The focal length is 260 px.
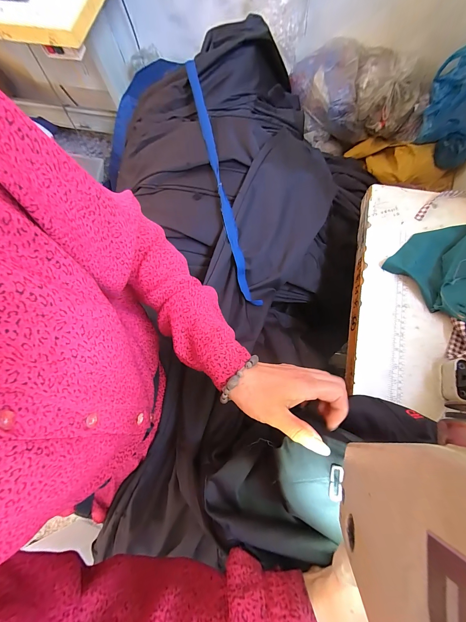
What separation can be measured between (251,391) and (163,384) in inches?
8.42

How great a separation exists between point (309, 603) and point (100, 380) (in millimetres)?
250

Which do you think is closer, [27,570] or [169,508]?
[27,570]

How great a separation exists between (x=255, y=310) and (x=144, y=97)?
22.86 inches

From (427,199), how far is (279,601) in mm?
622

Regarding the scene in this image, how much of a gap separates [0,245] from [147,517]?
1.467 ft

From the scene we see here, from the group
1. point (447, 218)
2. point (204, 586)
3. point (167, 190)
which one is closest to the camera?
point (204, 586)

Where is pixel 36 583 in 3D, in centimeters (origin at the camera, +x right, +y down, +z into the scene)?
(-18.2, 25.6, 24.0)

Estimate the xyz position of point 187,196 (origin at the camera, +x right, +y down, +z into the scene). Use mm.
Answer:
(-88, -230, 551)

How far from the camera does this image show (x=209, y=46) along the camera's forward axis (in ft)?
1.894

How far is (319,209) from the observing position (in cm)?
52.9

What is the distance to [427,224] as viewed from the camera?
0.455 meters

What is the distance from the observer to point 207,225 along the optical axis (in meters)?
0.525

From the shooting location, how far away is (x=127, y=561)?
29.0 centimetres

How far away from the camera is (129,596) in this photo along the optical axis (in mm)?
245

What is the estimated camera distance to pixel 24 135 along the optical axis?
0.187 metres

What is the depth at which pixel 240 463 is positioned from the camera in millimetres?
301

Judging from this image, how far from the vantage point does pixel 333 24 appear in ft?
3.182

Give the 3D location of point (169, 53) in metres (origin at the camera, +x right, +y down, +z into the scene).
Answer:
(-0.279, -1.189, 1.309)

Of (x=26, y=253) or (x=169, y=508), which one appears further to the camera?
(x=169, y=508)

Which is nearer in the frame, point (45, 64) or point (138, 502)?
point (138, 502)

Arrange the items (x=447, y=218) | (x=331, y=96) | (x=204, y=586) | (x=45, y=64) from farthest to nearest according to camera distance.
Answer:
(x=45, y=64) > (x=331, y=96) > (x=447, y=218) > (x=204, y=586)

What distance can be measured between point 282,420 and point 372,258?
34.7 centimetres
